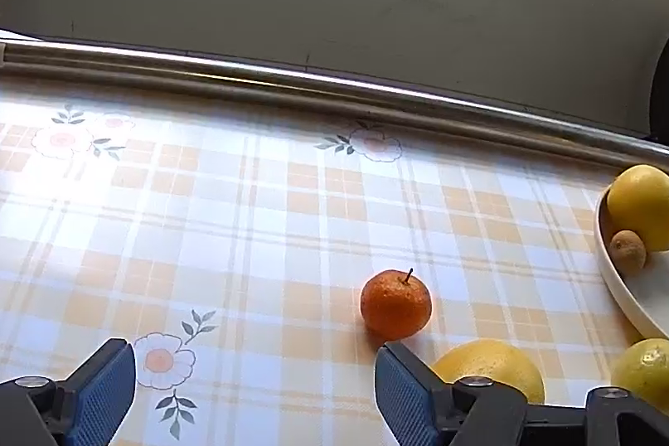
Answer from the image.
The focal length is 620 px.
Q: Figure out whether the orange seen at (395,298) or the large yellow fruit seen at (492,358) is nearer the camera. Format: JSON
A: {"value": "large yellow fruit"}
Q: Roughly how far is the yellow lemon seen at (652,370) from the large yellow fruit seen at (492,358) in the actual scene? Use inches. Format: JSON
A: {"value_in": 4}
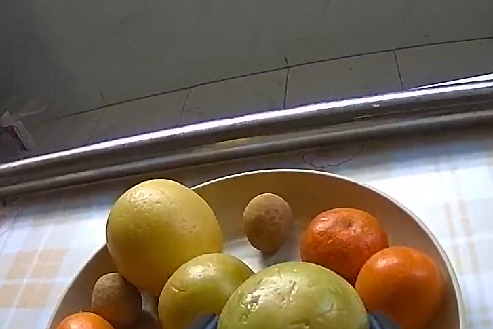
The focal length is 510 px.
Q: Roughly how far is the small brown round fruit seen at (268,216) from the big round yellow citrus seen at (159,225) in the actual scene? Use inches. Format: JSON
A: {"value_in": 2}
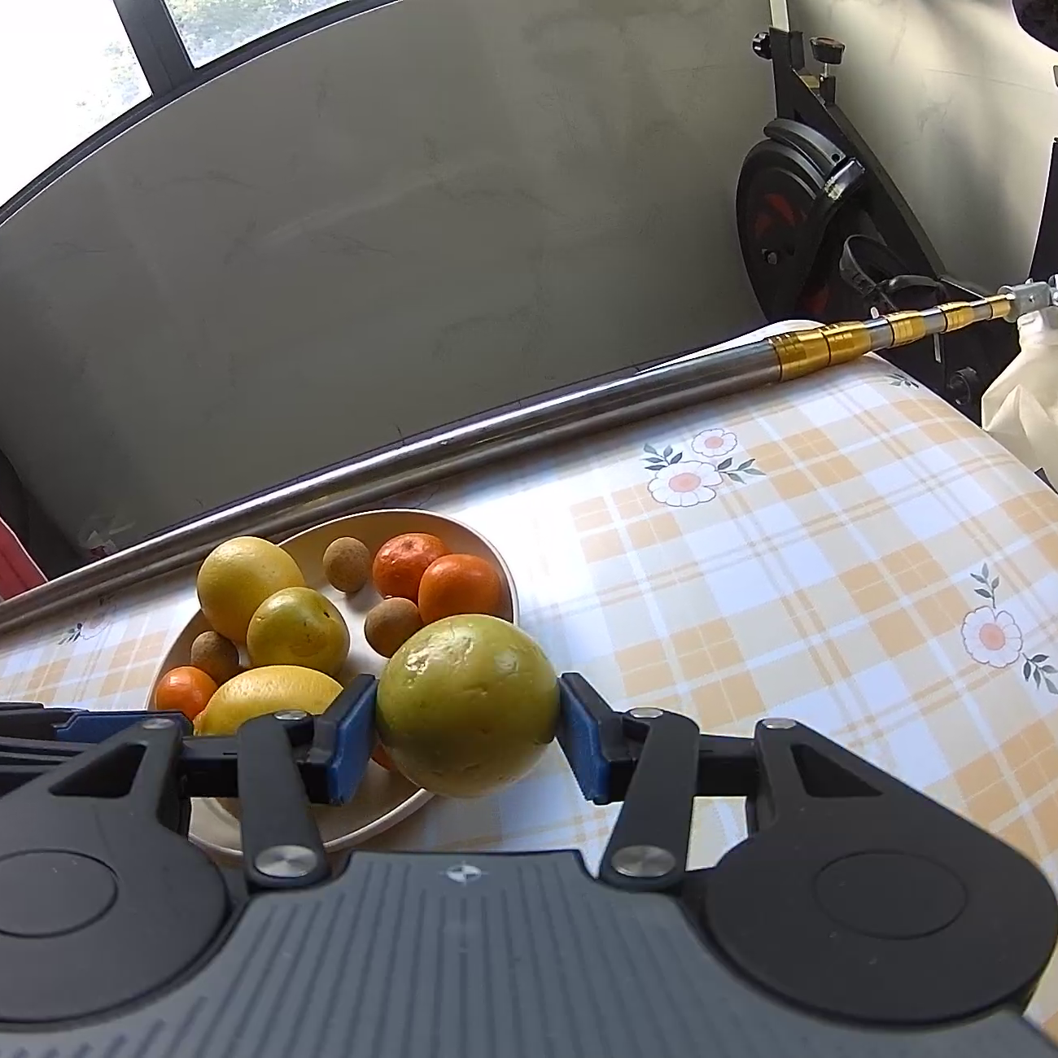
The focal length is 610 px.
Q: Roughly how far is the long metal pole seen at (714,373) from the small brown round fruit seen at (393,618) in the actual scene? Use inches. Format: JSON
A: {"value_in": 10}
